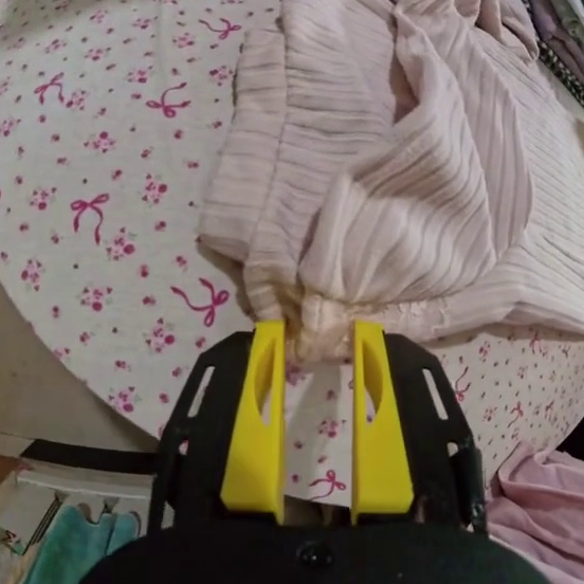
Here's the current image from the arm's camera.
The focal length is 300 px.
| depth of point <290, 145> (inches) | 6.9 |
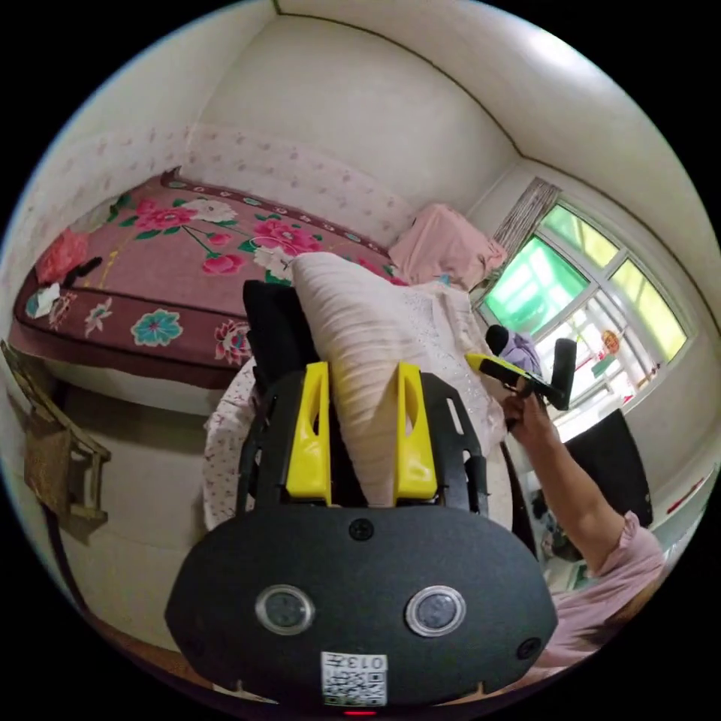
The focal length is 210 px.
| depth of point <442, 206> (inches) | 61.9 |
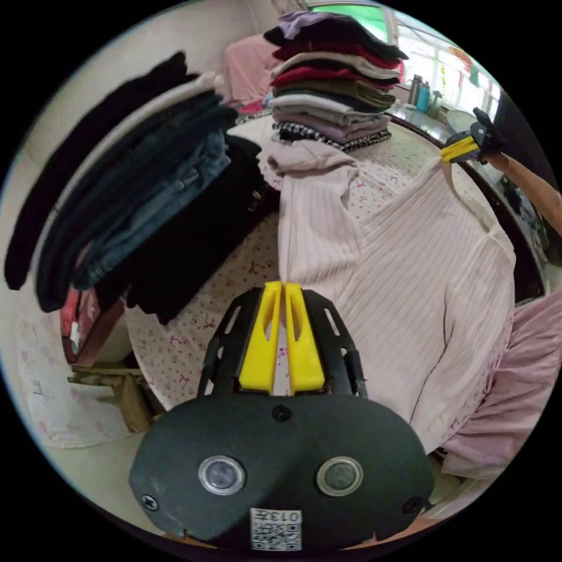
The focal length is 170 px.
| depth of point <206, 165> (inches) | 7.5 |
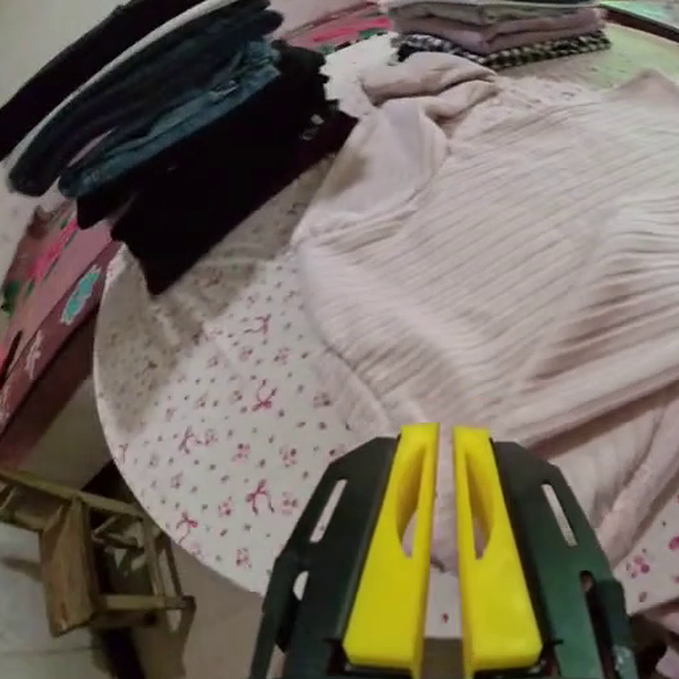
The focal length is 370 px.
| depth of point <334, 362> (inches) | 11.8 |
